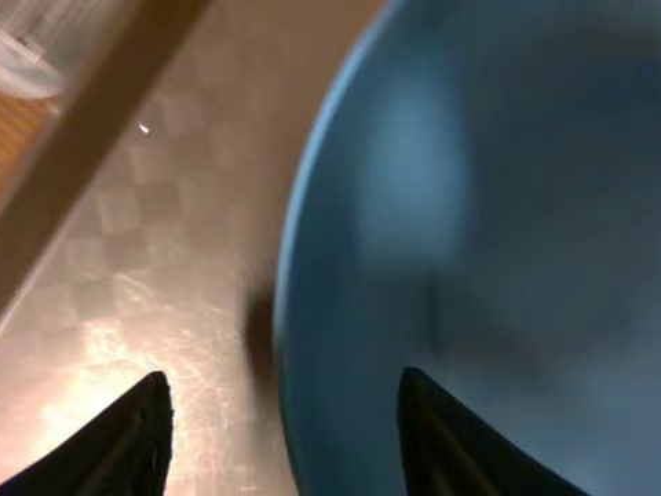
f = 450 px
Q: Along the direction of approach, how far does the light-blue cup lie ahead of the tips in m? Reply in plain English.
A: In the pointing direction, the distance still to close between the jaws and the light-blue cup is 0.044 m.
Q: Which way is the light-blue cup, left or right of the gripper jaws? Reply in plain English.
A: The side of the gripper that the light-blue cup is on is the right.
